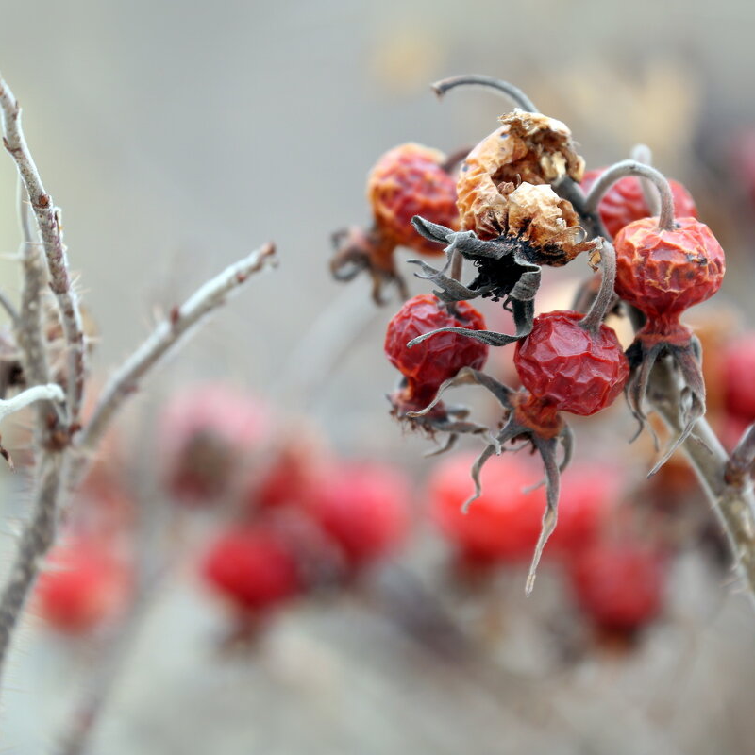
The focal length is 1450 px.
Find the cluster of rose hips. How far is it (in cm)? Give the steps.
Location: (511, 262)
Opposite edges: (438, 86), (669, 453)
Span in pixels = √((669 − 438)² + (453 − 86)²) = 434 px
Real span ≈ 4.8 cm
Distance from the camera = focal length × real span ÷ span in pixels = 1450 × 4.8 ÷ 434 = 16.0 cm
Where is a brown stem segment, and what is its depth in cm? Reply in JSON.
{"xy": [45, 234], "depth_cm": 16.0}
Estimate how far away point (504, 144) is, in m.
0.160
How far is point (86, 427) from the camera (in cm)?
18.0
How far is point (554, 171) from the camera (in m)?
0.160
